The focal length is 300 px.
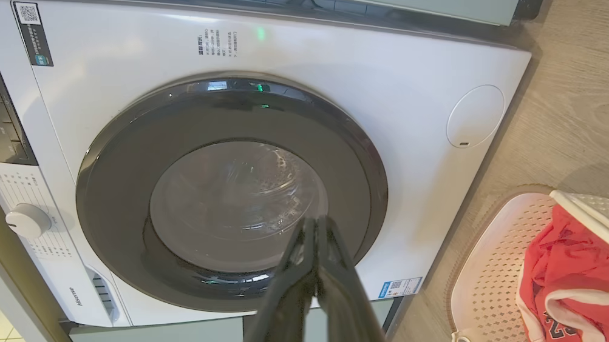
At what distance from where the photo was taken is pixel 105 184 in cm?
42.6

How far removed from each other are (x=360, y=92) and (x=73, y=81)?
381mm

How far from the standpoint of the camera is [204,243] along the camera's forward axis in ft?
1.877

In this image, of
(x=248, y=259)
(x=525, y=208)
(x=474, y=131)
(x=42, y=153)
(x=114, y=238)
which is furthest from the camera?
(x=248, y=259)

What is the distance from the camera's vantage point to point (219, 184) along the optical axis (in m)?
0.518

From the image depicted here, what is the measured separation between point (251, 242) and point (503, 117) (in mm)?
527

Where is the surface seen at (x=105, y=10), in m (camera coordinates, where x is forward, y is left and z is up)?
(0.349, 0.231, 0.188)

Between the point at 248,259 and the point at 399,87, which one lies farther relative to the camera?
the point at 248,259

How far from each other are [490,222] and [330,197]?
9.62 inches

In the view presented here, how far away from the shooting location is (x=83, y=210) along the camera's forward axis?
0.436 m

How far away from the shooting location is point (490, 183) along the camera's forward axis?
0.580 m

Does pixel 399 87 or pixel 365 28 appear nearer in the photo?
pixel 365 28

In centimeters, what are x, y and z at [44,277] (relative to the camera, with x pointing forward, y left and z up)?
(53.4, 47.0, -19.2)

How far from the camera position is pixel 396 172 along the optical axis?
20.93 inches

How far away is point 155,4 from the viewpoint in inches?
14.06

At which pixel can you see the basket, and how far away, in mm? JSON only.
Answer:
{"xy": [486, 261], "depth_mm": 453}

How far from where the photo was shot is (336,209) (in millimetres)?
527

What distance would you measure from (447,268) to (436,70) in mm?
473
